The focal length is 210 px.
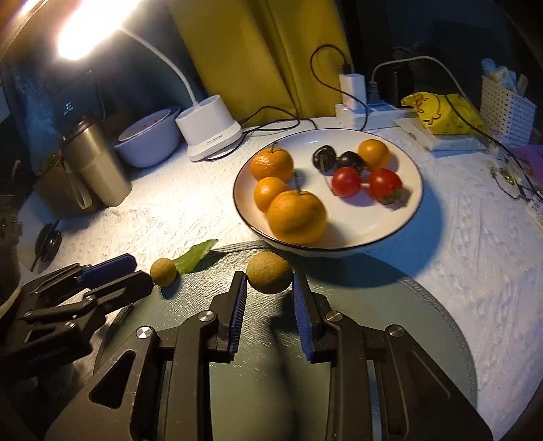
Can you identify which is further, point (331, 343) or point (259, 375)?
point (259, 375)

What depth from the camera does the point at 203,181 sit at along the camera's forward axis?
0.272 m

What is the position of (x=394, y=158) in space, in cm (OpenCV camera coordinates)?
(12.9, -6.5, 18.1)

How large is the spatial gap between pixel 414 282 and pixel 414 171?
10.1cm

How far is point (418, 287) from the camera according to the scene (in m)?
0.114

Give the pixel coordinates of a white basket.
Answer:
(506,109)

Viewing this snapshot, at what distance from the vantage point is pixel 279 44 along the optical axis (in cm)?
24.3

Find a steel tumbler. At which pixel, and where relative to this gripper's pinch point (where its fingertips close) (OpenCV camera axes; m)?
[96,166], offset (-0.273, -0.124, 0.108)

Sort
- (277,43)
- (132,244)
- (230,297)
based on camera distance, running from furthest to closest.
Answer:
(277,43) → (132,244) → (230,297)

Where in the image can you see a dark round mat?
(268, 384)

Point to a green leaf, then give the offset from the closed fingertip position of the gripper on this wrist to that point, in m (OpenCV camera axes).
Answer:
(195, 260), offset (-0.065, -0.004, 0.043)

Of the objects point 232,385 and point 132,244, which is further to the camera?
point 132,244

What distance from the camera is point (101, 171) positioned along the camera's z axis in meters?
0.248

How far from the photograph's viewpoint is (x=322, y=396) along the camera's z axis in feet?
0.286

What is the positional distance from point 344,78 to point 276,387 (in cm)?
37.0

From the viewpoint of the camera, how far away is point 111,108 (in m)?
0.328

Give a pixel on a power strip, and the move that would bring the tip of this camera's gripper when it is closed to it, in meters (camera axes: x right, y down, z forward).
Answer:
(359, 109), offset (0.138, -0.211, 0.139)

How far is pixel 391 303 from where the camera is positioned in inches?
4.50

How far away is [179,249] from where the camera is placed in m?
0.196

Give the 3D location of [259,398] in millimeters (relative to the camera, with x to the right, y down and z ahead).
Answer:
(-6, 108, 93)

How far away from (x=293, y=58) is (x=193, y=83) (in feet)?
0.595

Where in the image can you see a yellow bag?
(441, 110)

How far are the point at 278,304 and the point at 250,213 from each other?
8.0 cm
